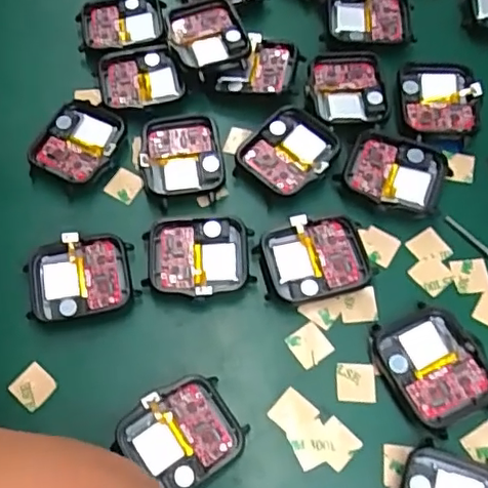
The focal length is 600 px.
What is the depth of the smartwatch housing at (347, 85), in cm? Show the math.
Opposite edges: (306, 91), (385, 91)
Real size ≈ 4.0 cm
Size in pixels = 385 − 306 = 79 px
Depth = focal length × real size / size in pixels = 600 × 4.0 / 79 = 30.4 cm
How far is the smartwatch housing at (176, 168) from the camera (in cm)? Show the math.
Opposite edges: (165, 119), (165, 209)
Real size ≈ 4.3 cm
Size in pixels = 209 − 119 = 90 px
Depth = focal length × real size / size in pixels = 600 × 4.3 / 90 = 28.7 cm
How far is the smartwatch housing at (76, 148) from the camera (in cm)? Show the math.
Opposite edges: (95, 107), (60, 181)
Real size ≈ 4.0 cm
Size in pixels = √((95 − 60)² + (181 − 107)²) = 82 px
Depth = focal length × real size / size in pixels = 600 × 4.0 / 82 = 29.3 cm
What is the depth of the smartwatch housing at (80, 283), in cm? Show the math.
Opposite edges: (27, 277), (131, 277)
Real size ≈ 4.6 cm
Size in pixels = 131 − 27 = 104 px
Depth = focal length × real size / size in pixels = 600 × 4.6 / 104 = 26.5 cm
